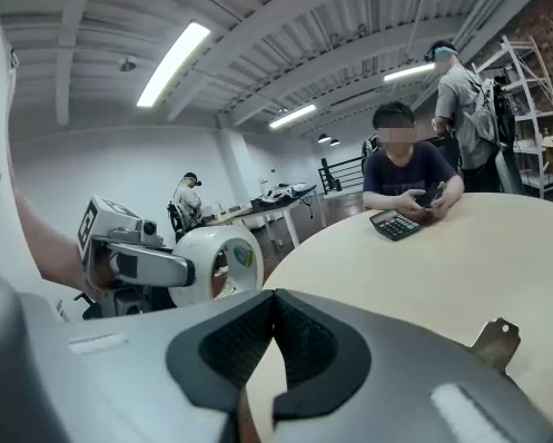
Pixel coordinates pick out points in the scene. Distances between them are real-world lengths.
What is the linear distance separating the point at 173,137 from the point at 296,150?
3.523 meters

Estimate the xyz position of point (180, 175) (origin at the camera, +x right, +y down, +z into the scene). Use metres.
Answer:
(-1.654, -0.779, 2.606)

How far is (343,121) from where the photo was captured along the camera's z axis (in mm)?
4250

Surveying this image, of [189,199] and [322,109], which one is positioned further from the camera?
[322,109]

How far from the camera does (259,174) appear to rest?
413.9cm

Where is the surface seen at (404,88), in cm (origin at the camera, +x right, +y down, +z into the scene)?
(371.4, -374.8, 329.5)

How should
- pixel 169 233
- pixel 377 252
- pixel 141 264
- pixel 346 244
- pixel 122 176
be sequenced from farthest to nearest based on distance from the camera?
pixel 169 233
pixel 122 176
pixel 346 244
pixel 377 252
pixel 141 264

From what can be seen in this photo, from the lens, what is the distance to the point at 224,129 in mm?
3299

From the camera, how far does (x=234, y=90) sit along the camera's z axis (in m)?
2.645

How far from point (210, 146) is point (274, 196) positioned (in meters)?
2.207

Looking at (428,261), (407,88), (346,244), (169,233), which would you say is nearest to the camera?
(428,261)

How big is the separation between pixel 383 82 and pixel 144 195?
555.6cm

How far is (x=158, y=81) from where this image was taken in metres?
1.144

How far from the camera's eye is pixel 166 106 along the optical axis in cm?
215.9

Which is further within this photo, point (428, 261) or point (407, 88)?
point (407, 88)

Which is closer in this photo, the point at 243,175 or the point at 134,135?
the point at 134,135

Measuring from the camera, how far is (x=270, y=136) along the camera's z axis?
15.288ft

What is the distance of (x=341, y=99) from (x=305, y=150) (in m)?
1.782

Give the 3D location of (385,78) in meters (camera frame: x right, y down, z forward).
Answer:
(2.142, -2.737, 2.276)

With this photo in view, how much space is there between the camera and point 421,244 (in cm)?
37.8

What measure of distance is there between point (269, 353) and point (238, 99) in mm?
4022

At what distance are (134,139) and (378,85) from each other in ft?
17.335

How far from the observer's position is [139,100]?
4.148 ft
